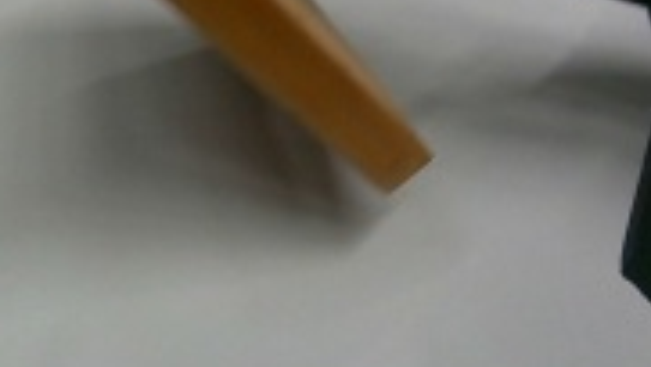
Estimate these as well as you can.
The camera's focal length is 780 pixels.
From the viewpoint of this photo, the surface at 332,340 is 22.7 centimeters away.
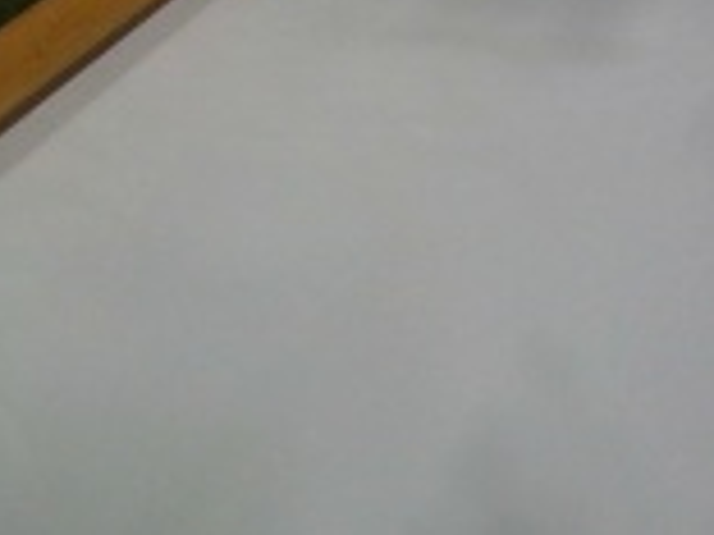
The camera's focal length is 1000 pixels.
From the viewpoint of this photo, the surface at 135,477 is 14.9 centimeters away.
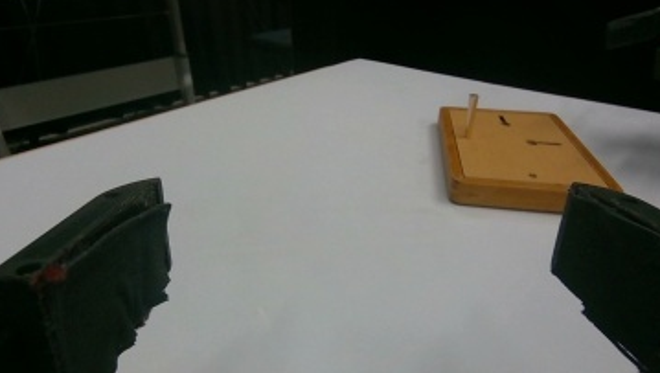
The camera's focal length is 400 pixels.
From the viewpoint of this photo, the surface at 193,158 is 37.9 centimeters away.
